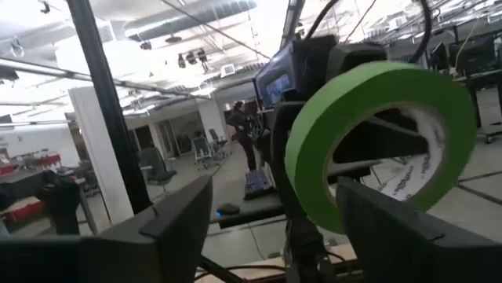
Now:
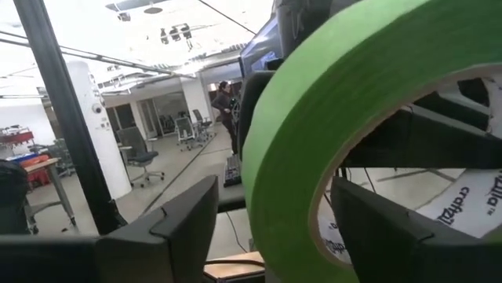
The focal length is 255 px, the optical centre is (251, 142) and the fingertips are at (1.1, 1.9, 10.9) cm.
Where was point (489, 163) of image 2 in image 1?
[419, 150]
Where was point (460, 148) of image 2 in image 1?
[400, 145]
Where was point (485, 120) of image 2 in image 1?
[415, 126]
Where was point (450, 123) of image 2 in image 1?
[396, 128]
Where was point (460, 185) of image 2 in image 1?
[409, 165]
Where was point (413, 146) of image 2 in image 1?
[377, 147]
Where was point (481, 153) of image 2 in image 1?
[414, 145]
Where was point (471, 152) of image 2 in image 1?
[408, 145]
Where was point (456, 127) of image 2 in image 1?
[399, 131]
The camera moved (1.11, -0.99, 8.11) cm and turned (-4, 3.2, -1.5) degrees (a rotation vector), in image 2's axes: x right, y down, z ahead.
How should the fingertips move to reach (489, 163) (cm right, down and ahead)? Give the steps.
Match in image 1: (419, 150)
Lens distortion: small
Corrected for the turn = (419, 150) rotated by (4, -3.2, 1.5) degrees = (399, 136)
Shift in x = 399 - 489 = -90 px
Pixels from centre = 399 - 251 = 148 px
Depth = (focal length * move right - pixels from centre * move ahead) / shift = (255 * 1.11 - 148 * 8.11) / (-90) = (283.05 - 1200.28) / (-90) = -917.23 / (-90) = 10.2 cm
Right of the camera = (x - centre x) * depth / focal length = (489 - 251) * 10.2 / 255 = 9.5 cm
Down from the camera = (y - centre y) * depth / focal length = (163 - 142) * 10.2 / 255 = 0.8 cm
Offset = (right, down, depth) - fingertips = (9.5, 0.8, 10.2) - (1.1, 1.9, 10.9) = (8.4, -1.1, -0.7) cm
Would closing now pinch that exact spot? no
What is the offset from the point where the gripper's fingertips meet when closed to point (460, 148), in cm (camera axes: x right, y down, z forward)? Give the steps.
Match in image 1: (400, 145)
Lens distortion: small
Corrected for the turn = (400, 145) rotated by (4, -3.2, 1.5) degrees = (382, 131)
Shift in x = 382 - 460 = -78 px
Pixels from centre = 382 - 251 = 131 px
Depth = (focal length * move right - pixels from centre * move ahead) / shift = (255 * 1.11 - 131 * 8.11) / (-78) = (283.05 - 1062.41) / (-78) = -779.36 / (-78) = 10.0 cm
Right of the camera = (x - centre x) * depth / focal length = (460 - 251) * 10.0 / 255 = 8.2 cm
Down from the camera = (y - centre y) * depth / focal length = (148 - 142) * 10.0 / 255 = 0.2 cm
Offset = (right, down, depth) - fingertips = (8.2, 0.2, 10.0) - (1.1, 1.9, 10.9) = (7.1, -1.7, -0.9) cm
Would closing now pinch that exact spot? no
